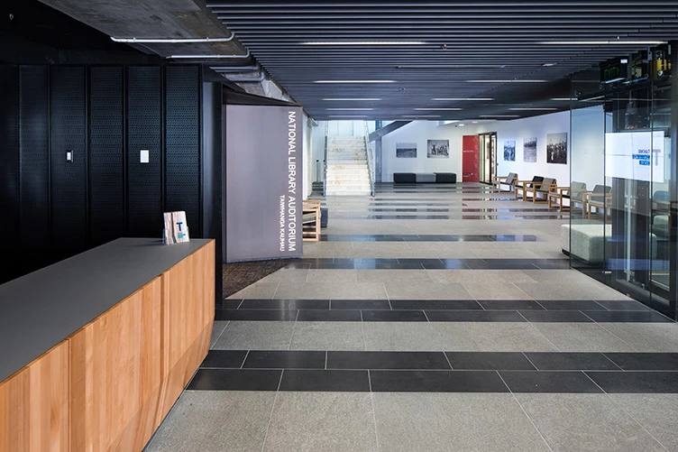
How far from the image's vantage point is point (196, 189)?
19.6 ft

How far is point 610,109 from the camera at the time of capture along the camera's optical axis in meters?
7.15

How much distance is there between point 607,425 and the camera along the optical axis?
3.41 m

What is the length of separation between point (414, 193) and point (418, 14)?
1751 centimetres

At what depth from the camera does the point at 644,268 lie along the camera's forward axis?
6.51m

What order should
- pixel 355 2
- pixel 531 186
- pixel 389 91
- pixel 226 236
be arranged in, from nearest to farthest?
pixel 355 2, pixel 226 236, pixel 389 91, pixel 531 186

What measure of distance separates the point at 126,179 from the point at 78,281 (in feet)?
9.89

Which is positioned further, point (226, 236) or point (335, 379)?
point (226, 236)

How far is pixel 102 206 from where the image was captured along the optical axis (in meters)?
6.02

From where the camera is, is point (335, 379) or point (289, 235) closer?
point (335, 379)

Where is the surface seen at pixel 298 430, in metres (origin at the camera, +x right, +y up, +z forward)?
(-0.23, -1.15, 3.35)

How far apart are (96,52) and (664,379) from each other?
25.2 ft

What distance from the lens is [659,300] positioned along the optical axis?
612 centimetres

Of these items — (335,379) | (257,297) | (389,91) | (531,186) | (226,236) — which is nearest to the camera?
(335,379)

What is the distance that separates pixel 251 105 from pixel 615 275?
5249 mm

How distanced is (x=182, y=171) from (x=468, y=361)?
10.9ft

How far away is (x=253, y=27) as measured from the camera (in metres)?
6.09

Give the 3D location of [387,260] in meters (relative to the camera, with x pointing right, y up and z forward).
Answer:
(0.71, -0.50, 8.79)

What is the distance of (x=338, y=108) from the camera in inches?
698

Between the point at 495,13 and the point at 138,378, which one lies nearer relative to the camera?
the point at 138,378

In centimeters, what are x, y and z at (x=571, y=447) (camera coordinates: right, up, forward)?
(122, -117, 314)

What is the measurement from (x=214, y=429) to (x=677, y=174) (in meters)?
5.04

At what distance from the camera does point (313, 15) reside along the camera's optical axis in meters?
5.64
